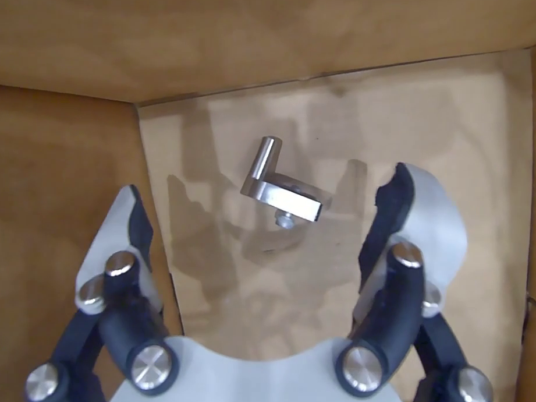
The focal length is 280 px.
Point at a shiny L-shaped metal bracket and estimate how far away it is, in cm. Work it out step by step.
Pixel: (281, 193)
Edges: (253, 160), (319, 214)
Size in pixels = √((319 - 253)² + (214 - 160)²) = 85 px
True size ≈ 4.5 cm
Depth = focal length · true size / size in pixels = 280 · 4.5 / 85 = 14.8 cm
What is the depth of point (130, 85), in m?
0.118
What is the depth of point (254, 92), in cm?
15.2
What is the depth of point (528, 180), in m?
0.142
